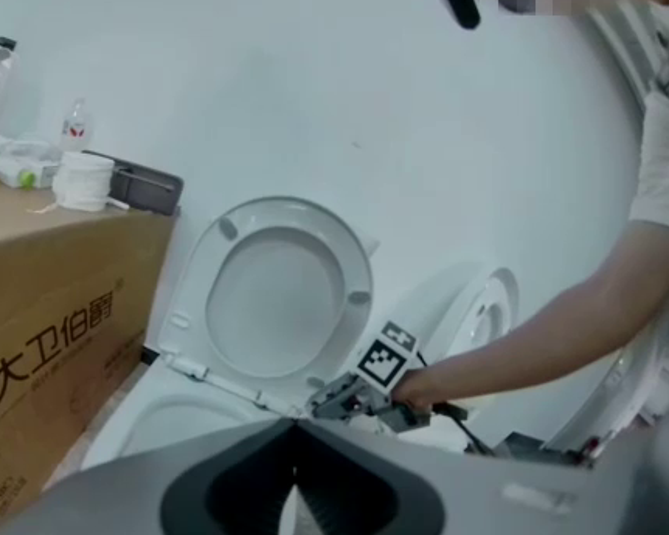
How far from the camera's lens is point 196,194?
635 millimetres

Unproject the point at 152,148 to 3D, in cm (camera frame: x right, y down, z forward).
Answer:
(-53.7, -40.1, 57.4)

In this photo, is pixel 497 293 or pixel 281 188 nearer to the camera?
pixel 281 188

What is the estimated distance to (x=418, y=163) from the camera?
0.74 meters

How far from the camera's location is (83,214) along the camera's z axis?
28.1 cm

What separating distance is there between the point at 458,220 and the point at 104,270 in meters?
1.04

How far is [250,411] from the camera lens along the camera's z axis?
428 mm

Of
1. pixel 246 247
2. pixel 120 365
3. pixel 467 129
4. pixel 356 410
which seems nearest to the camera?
pixel 356 410

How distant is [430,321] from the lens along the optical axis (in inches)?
34.52

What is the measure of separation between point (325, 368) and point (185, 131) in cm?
77.3

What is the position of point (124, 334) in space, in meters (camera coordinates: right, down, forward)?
(-0.639, 0.185, 0.523)

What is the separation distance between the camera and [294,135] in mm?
655

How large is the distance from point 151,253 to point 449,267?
979 millimetres

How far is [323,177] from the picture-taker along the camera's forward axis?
2.284 ft

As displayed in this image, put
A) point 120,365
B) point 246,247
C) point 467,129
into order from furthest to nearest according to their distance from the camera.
point 467,129 → point 120,365 → point 246,247

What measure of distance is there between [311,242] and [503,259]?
852mm

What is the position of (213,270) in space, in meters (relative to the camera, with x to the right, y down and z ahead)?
(-0.217, 0.000, 0.388)

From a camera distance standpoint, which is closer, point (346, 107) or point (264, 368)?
point (264, 368)

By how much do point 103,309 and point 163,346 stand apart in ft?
0.70

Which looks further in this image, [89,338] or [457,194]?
[457,194]

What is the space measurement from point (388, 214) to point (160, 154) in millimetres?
737

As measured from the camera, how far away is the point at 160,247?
0.60m

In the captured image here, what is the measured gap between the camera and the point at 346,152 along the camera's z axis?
0.69 metres
